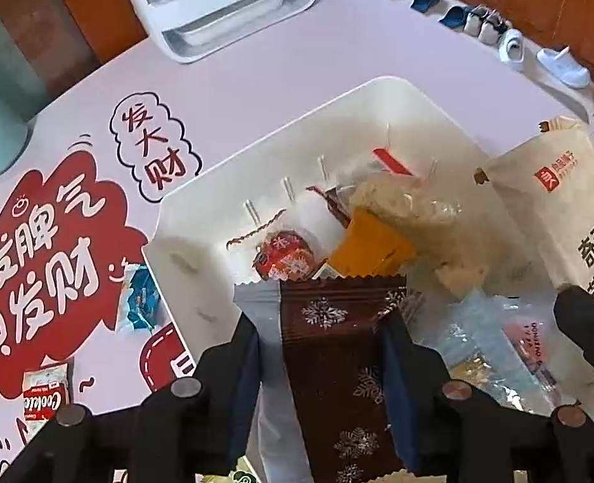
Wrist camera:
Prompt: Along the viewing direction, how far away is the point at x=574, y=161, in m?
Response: 0.13

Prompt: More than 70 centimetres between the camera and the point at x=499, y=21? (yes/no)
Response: yes

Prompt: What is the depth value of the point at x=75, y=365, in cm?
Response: 32

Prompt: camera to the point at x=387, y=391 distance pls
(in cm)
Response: 10

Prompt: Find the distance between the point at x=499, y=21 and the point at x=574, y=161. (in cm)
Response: 180

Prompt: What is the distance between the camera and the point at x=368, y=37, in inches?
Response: 18

